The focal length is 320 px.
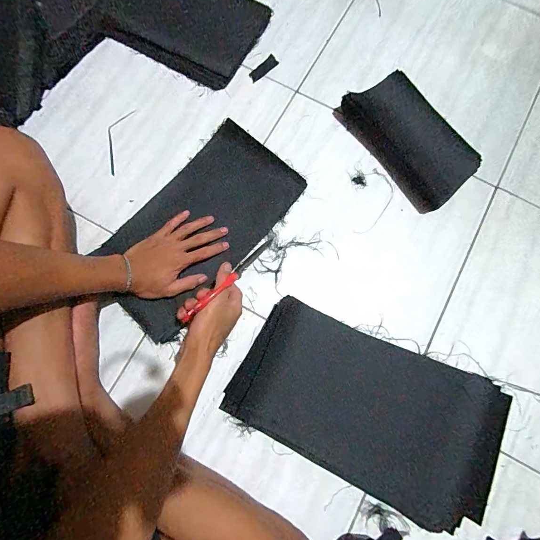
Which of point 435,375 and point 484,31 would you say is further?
point 484,31

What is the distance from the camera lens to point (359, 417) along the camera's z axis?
0.471 m

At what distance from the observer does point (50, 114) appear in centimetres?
56.7

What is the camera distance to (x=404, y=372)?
1.579 feet

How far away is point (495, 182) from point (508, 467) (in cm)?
44.3

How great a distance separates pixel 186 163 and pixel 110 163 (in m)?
0.135

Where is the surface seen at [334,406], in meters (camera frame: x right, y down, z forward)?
(0.096, 0.203, 0.478)

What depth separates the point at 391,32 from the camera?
60.6cm

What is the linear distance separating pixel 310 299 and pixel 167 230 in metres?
0.250

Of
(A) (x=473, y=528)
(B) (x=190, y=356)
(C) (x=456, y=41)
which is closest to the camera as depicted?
(B) (x=190, y=356)

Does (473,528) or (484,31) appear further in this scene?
(484,31)

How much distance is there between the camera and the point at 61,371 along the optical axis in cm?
40.8

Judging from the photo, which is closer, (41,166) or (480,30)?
(41,166)

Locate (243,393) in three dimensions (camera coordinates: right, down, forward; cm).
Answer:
(-4.1, 18.7, 48.4)

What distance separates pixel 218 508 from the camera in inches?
15.23

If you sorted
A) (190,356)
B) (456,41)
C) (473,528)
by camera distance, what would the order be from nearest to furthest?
(190,356), (473,528), (456,41)

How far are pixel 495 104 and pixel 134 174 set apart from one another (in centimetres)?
65.7

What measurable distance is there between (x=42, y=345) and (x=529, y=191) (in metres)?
0.780

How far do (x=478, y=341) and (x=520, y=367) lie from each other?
6.9 cm

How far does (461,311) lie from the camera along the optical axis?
508 millimetres

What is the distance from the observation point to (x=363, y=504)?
0.453m

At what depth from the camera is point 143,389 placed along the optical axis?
1.597 feet

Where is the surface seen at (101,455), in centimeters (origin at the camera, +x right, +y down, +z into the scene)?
(-21.0, 23.1, 39.8)
